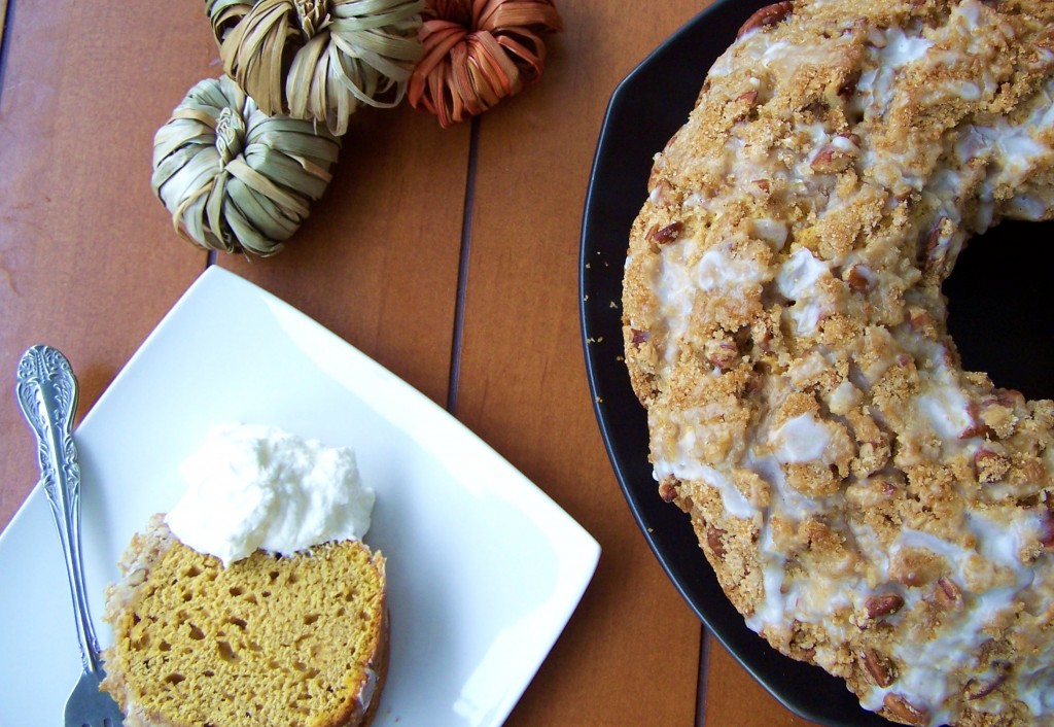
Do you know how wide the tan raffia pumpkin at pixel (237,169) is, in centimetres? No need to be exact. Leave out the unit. 6
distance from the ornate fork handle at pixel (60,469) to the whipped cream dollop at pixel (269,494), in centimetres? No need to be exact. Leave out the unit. 8
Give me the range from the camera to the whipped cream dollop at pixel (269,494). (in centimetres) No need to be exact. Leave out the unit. 43
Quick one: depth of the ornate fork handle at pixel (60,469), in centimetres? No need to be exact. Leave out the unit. 45
